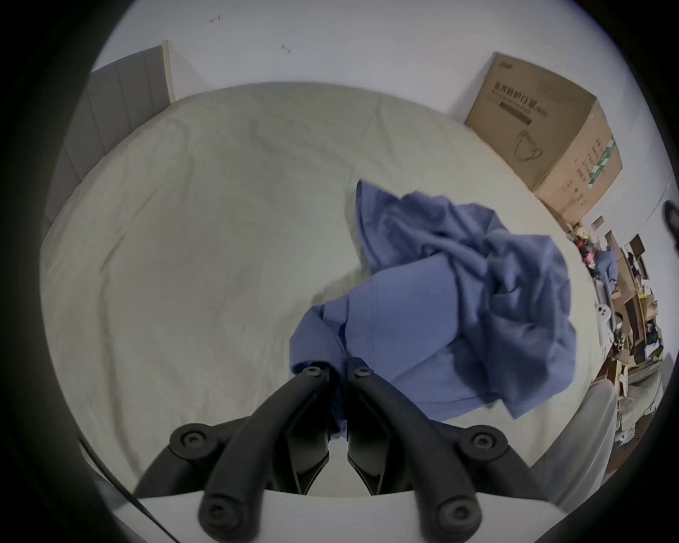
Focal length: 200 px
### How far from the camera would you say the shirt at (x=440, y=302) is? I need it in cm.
14.9

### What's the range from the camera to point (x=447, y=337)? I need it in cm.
14.4

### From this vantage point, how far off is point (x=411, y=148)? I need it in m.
0.315

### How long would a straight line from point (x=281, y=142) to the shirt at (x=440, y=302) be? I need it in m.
0.301

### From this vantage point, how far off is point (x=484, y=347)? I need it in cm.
13.6

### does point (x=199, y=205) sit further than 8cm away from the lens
Yes

